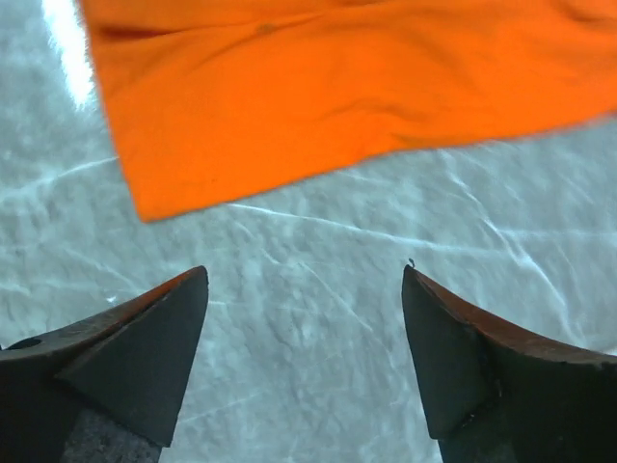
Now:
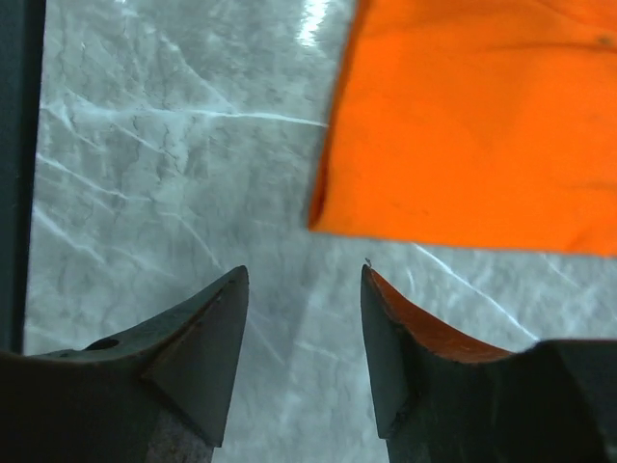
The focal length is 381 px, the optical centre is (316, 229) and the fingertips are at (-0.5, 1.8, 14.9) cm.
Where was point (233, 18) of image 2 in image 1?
[32, 124]
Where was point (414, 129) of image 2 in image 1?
[173, 134]
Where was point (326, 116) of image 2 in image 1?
[116, 151]
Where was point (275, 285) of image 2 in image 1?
[147, 268]
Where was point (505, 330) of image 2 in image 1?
[352, 238]
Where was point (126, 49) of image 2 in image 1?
out of view
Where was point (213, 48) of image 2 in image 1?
[30, 144]
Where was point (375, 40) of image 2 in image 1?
[113, 98]
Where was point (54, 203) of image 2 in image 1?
out of view
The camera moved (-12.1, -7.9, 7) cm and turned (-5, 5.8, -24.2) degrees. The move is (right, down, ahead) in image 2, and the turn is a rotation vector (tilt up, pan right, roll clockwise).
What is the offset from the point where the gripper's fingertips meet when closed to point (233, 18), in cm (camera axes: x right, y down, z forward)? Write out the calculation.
In image 1: (32, 124)
Lens distortion: small
Without the rotation = (32, 124) rotated by (5, -5.8, 24.2) degrees = (40, -53)
Shift in x = 40 - 233 = -193 px
Pixels from centre = 40 - 316 = -276 px
Depth = (focal length * move right - pixels from centre * move ahead) / shift = (381 * (-12.1) - (-276) * 7) / (-193) = (-4610.1 - (-1932)) / (-193) = -2678.1 / (-193) = 13.9 cm
Right of the camera = (x - centre x) * depth / focal length = (233 - 316) * 13.9 / 381 = -3.0 cm
Down from the camera = (y - centre y) * depth / focal length = (18 - 229) * 13.9 / 381 = -7.7 cm
From the fingertips = (right, down, depth) - fingertips = (-3.0, -7.7, 13.9) - (-0.5, 1.8, 14.9) = (-2.5, -9.5, -1.0) cm
Between the fingers? no
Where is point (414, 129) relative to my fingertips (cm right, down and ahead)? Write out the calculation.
In image 1: (173, 134)
Lens distortion: small
Without the rotation = (173, 134) rotated by (5, -5.8, 24.2) degrees = (186, 31)
Shift in x = 186 - 414 = -228 px
Pixels from centre = 186 - 316 = -130 px
Depth = (focal length * move right - pixels from centre * move ahead) / shift = (381 * (-12.1) - (-130) * 7) / (-228) = (-4610.1 - (-910)) / (-228) = -3700.1 / (-228) = 16.2 cm
Right of the camera = (x - centre x) * depth / focal length = (414 - 316) * 16.2 / 381 = 4.2 cm
Down from the camera = (y - centre y) * depth / focal length = (129 - 229) * 16.2 / 381 = -4.3 cm
From the fingertips = (right, down, depth) - fingertips = (4.2, -4.3, 16.2) - (-0.5, 1.8, 14.9) = (4.7, -6.1, 1.3) cm
Between the fingers? no
